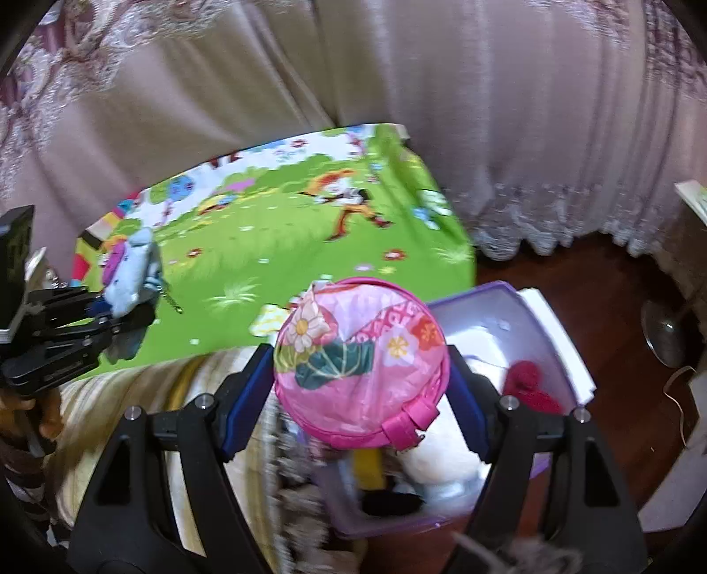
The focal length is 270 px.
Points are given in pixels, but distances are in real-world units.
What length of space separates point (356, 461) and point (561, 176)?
1.046 metres

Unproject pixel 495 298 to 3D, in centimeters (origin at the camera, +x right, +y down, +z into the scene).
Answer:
(20.0, 3.5, 36.1)

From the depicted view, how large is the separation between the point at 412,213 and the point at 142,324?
16.55 inches

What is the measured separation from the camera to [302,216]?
0.514 meters

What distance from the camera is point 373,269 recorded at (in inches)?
15.67

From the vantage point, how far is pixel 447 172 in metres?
0.766

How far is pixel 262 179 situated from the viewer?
0.665 metres

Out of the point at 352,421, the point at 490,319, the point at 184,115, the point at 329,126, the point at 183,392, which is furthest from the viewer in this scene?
the point at 329,126

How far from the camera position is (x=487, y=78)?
0.525 m

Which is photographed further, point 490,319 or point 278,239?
point 278,239

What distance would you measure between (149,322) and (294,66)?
0.682 metres

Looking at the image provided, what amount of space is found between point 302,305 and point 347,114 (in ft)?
2.440

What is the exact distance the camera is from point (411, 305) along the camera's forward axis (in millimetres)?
105

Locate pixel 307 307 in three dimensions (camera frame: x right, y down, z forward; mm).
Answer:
(-20, 13, 105)

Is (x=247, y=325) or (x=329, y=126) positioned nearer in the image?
(x=247, y=325)

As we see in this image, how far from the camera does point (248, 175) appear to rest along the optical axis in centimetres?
68.5

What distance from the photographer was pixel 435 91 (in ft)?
1.848
